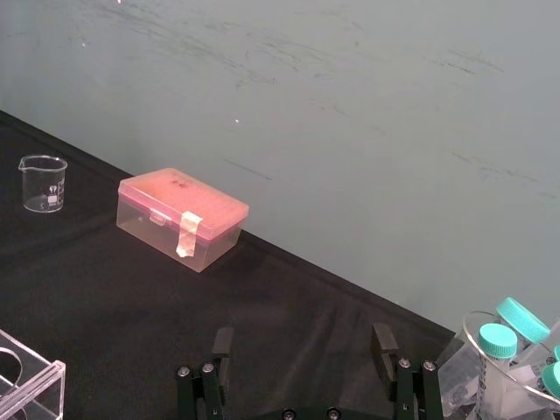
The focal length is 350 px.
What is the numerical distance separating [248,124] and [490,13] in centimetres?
44.0

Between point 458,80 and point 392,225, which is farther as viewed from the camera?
point 392,225

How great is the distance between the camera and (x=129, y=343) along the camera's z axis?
0.259 metres

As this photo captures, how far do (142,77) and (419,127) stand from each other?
0.579 meters

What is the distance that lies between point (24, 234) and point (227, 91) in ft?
1.546

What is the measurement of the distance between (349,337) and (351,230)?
0.371 meters

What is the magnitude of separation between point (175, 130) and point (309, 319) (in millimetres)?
569

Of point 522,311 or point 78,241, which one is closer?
point 522,311

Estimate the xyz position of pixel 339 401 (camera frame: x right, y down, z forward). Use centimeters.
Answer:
(4.5, 14.9, 27.5)

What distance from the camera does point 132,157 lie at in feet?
2.693

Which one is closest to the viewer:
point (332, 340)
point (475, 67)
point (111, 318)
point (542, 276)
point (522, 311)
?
point (522, 311)

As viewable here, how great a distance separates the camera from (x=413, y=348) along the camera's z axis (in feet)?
1.172

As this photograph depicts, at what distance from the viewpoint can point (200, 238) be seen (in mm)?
330

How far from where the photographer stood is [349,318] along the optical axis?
369mm

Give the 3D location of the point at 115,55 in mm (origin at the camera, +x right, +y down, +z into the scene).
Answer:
(-367, -349, 744)

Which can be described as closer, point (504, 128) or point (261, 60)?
point (504, 128)

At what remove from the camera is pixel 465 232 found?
62.3cm

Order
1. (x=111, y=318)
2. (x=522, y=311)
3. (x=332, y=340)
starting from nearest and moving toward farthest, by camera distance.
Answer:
(x=522, y=311)
(x=111, y=318)
(x=332, y=340)

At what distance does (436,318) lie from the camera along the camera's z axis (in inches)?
27.39

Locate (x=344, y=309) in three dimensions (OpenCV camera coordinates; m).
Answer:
(0.067, 0.103, 0.378)

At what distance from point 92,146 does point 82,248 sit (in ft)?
2.055

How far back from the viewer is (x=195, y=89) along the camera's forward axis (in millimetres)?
709

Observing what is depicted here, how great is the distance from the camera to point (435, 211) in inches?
24.76
